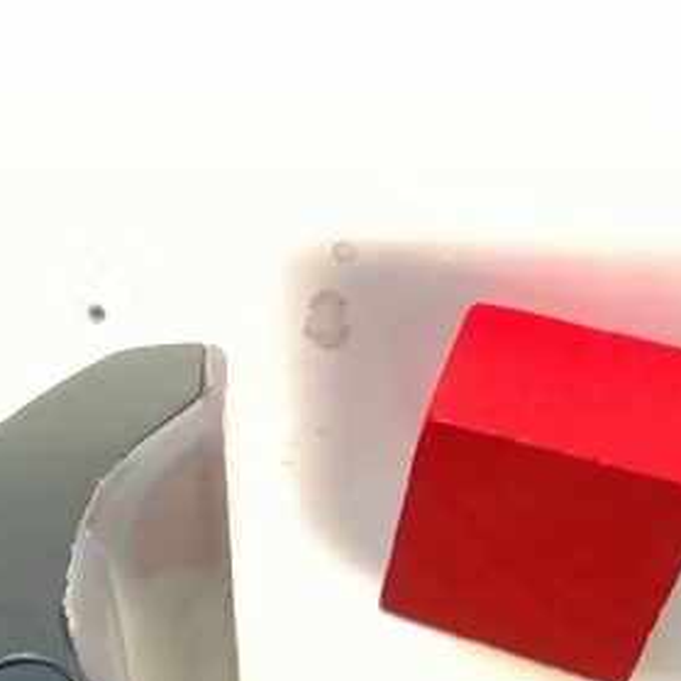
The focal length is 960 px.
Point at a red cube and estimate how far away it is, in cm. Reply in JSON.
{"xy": [560, 489], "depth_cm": 13.6}
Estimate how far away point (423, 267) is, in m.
0.169
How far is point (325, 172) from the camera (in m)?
0.167
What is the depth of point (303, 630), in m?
0.228
